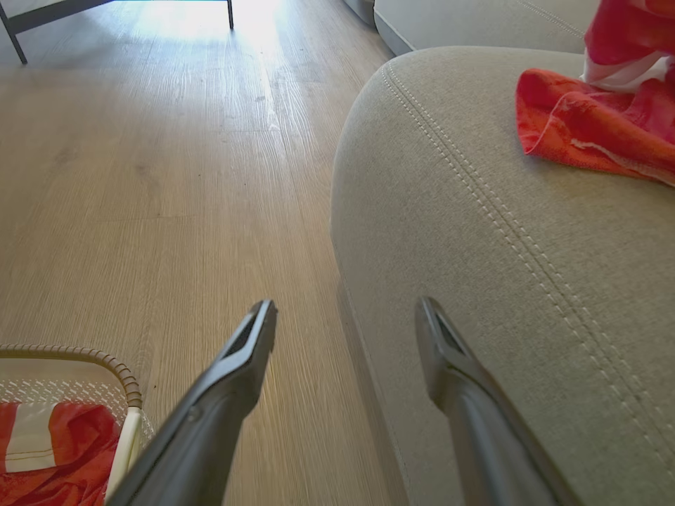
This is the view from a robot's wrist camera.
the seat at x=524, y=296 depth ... 16.3 cm.
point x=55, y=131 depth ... 78.2 cm.
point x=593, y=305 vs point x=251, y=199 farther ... Point x=251, y=199.
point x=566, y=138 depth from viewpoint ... 19.5 cm.
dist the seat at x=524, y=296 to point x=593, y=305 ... 2.7 cm.
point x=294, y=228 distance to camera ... 64.4 cm.
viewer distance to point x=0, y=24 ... 118.6 cm.
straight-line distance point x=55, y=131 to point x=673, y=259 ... 105.0 cm.
